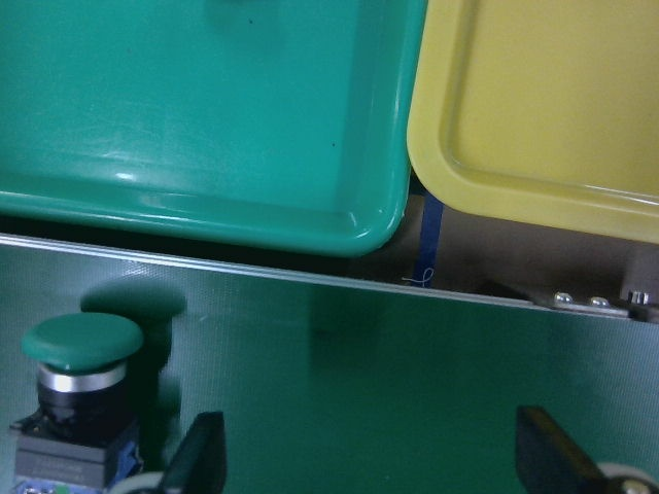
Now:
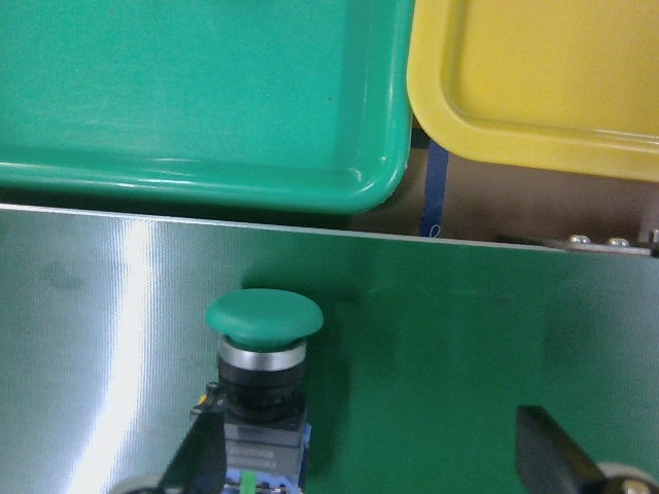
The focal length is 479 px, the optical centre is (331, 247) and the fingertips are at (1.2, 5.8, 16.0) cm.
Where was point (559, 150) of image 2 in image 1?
[552, 208]
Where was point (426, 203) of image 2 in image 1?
[421, 247]
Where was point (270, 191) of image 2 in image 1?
[270, 233]
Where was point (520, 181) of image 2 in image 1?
[512, 231]
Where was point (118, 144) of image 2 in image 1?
[128, 178]
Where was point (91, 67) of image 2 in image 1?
[106, 103]
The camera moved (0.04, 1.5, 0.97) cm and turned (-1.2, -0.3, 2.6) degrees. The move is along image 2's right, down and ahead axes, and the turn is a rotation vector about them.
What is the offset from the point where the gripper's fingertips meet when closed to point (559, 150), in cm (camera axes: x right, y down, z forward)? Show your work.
Same point in image 1: (552, 208)
Lens distortion: small
Corrected for the turn = (552, 208) rotated by (1.2, 0.3, -2.6) degrees = (553, 188)
Parallax in y = 188 − 150 = 38 px
Pixels from centre = 188 − 247 = -59 px
Depth = (focal length × move down − pixels from centre × move ahead) ÷ parallax = (479 × 1.5 − (-59) × 0.97) ÷ 38 = (718.5 − (-57.23)) ÷ 38 = 775.73 ÷ 38 = 20.4 cm
Right of the camera = (x − centre x) × depth ÷ focal length = (559 − 331) × 20.4 ÷ 479 = 9.7 cm
Down from the camera = (y − centre y) × depth ÷ focal length = (150 − 247) × 20.4 ÷ 479 = -4.1 cm
From the fingertips = (right, down, depth) − fingertips = (9.7, -4.1, 20.4) − (1.2, 5.8, 16.0) = (8.5, -9.9, 4.4) cm
Between the fingers? no
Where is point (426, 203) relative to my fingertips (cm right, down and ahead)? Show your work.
Same point in image 1: (421, 247)
Lens distortion: small
Corrected for the turn = (421, 247) rotated by (1.2, 0.3, -2.6) degrees = (423, 233)
Parallax in y = 233 − 203 = 30 px
Pixels from centre = 233 − 247 = -14 px
Depth = (focal length × move down − pixels from centre × move ahead) ÷ parallax = (479 × 1.5 − (-14) × 0.97) ÷ 30 = (718.5 − (-13.58)) ÷ 30 = 732.08 ÷ 30 = 24.4 cm
Right of the camera = (x − centre x) × depth ÷ focal length = (426 − 331) × 24.4 ÷ 479 = 4.8 cm
Down from the camera = (y − centre y) × depth ÷ focal length = (203 − 247) × 24.4 ÷ 479 = -2.2 cm
From the fingertips = (right, down, depth) − fingertips = (4.8, -2.2, 24.4) − (1.2, 5.8, 16.0) = (3.6, -8.0, 8.4) cm
Between the fingers? no
